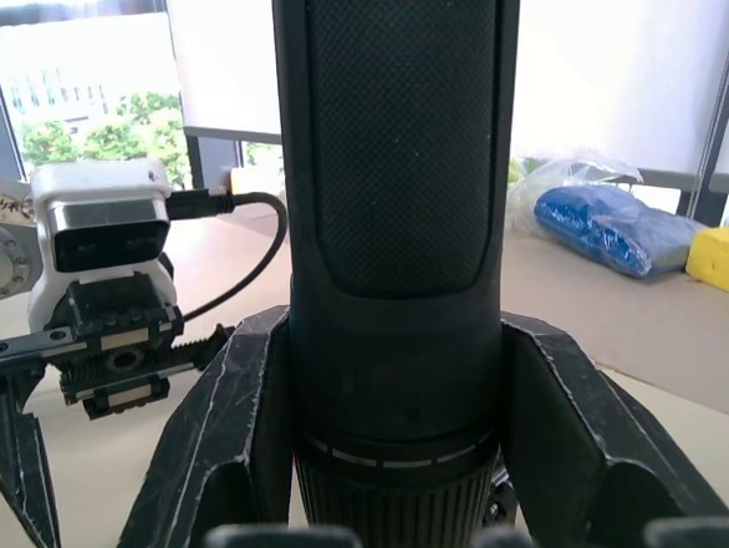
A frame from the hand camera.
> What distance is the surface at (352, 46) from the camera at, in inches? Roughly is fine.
Its depth is about 2 in.
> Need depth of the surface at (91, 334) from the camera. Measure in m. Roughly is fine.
Maybe 0.19 m.
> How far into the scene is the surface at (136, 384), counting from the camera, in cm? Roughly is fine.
About 22 cm.
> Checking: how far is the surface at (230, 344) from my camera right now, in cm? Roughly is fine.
Close to 8 cm.
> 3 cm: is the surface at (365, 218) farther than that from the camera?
Yes
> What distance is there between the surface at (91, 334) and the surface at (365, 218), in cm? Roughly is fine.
Close to 17 cm.
